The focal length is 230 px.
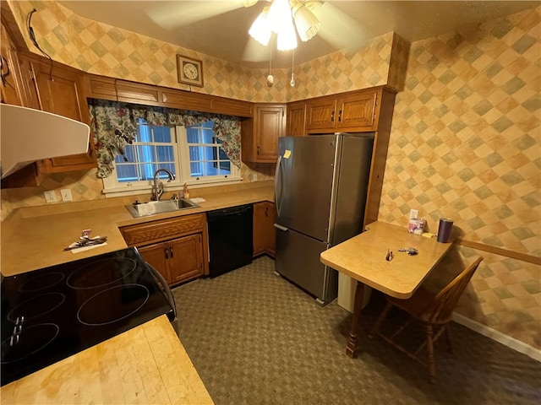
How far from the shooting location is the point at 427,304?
1664 millimetres

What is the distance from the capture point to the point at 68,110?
175 centimetres

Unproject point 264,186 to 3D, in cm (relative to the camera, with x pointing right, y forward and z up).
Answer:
(-10, 360, 25)

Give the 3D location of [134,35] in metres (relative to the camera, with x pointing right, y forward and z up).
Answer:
(-1.23, 2.04, 1.52)

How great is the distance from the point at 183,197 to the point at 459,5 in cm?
293

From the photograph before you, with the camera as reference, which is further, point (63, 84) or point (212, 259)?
point (212, 259)

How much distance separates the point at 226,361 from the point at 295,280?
111cm

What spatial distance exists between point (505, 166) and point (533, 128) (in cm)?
29

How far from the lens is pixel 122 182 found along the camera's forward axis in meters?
2.45

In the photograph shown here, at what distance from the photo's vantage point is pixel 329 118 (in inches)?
95.6

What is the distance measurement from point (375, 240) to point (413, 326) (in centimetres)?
89

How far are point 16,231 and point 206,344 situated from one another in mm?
1647

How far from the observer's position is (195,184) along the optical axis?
295 cm

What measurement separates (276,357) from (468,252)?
1.84 m

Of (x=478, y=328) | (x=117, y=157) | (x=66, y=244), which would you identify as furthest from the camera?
(x=117, y=157)

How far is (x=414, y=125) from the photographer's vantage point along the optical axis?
2117mm

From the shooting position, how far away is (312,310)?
220 cm

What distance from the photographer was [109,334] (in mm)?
825

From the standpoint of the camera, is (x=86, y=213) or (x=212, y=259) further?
(x=212, y=259)

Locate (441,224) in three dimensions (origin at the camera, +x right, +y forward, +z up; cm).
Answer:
(142, 187, -19)

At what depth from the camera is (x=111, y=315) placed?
919mm

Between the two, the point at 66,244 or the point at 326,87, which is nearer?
the point at 66,244

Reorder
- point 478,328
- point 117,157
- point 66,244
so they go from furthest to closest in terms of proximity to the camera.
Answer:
point 117,157, point 478,328, point 66,244
